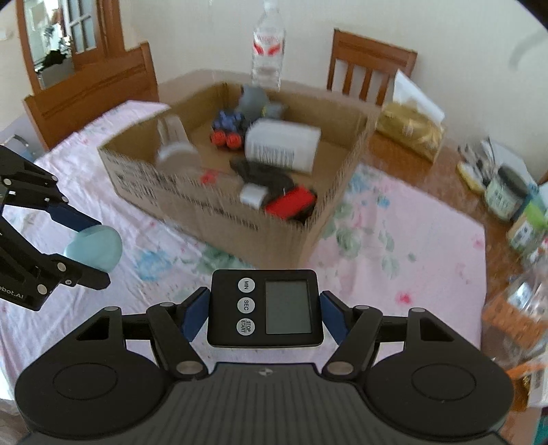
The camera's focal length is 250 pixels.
The camera is separated from the blue shell at (93, 248) by 164 millimetres.
The camera is separated from the surface at (303, 155) by 273 millimetres.
The camera is separated from the gold tissue pack at (411, 132) by 376 millimetres.
